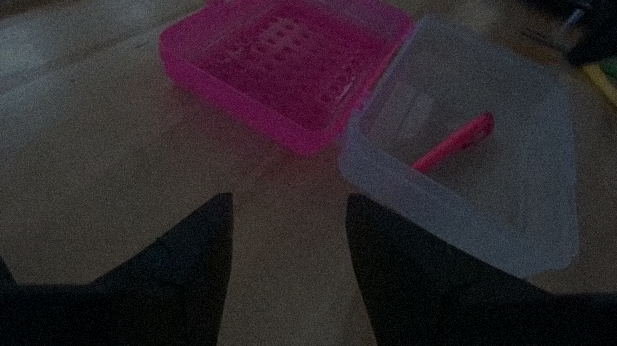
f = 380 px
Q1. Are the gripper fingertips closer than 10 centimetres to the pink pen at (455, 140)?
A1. No.

